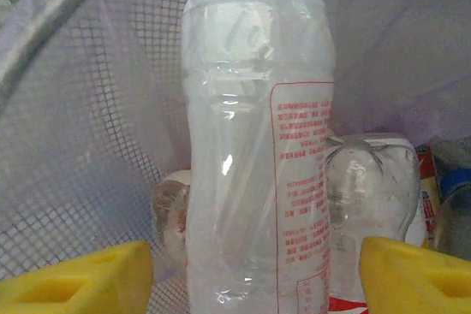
Q: what correction lines the end effector up with the bin located at [64, 77]? horizontal and vertical
A: left by 6.4 centimeters, then up by 4.0 centimeters
Q: Along the approach axis only, how far from the fingertips to the bin located at [64, 77]?
A: approximately 4.0 centimeters
